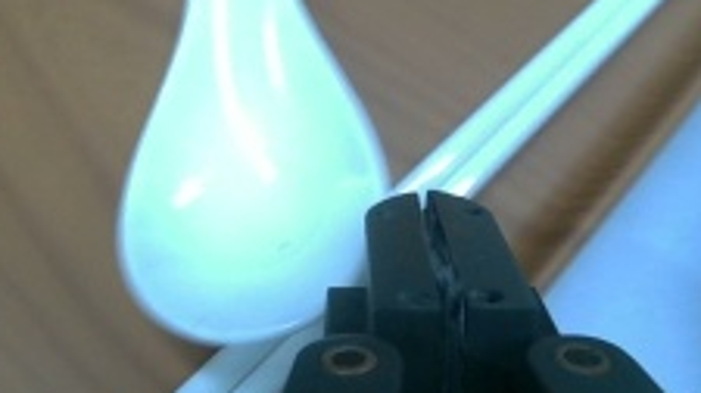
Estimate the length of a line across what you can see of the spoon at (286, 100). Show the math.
Actual size ≈ 4.1 cm
Opposite edges: (167, 78), (366, 115)
Size in pixels = √((366 - 167)² + (115 - 78)²) = 202 px
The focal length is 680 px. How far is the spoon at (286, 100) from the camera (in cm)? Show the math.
Distance = focal length × actual size / size in pixels = 680 × 4.1 / 202 = 13.8 cm
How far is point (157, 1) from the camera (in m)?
0.141
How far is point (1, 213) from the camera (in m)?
0.131
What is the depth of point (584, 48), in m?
0.129
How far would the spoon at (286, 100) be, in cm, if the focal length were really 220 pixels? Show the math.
Distance = focal length × actual size / size in pixels = 220 × 4.1 / 202 = 4.5 cm
